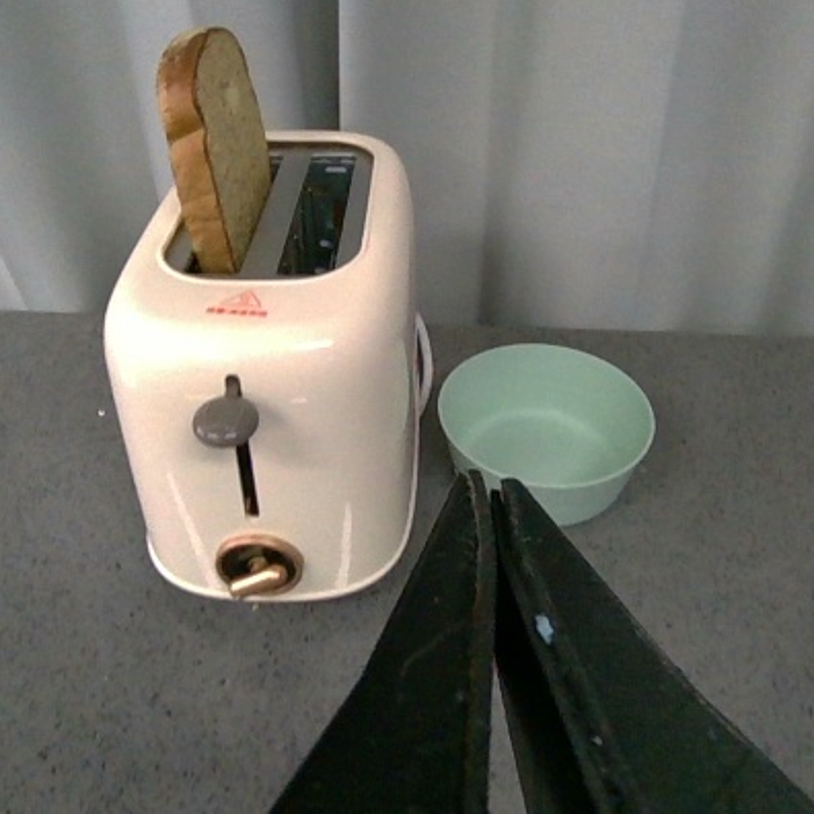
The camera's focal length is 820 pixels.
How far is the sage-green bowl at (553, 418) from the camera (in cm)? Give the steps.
True span: about 11.7 cm
Edge pixels: (451, 373), (631, 468)
Span in the image = sqrt((631 - 451)^2 + (468 - 373)^2) = 204 px
Depth = focal length * true span / span in the image = 820 * 11.7 / 204 = 47.0 cm
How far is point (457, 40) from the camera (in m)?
0.496
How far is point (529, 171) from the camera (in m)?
0.551
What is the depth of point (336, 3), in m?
0.488
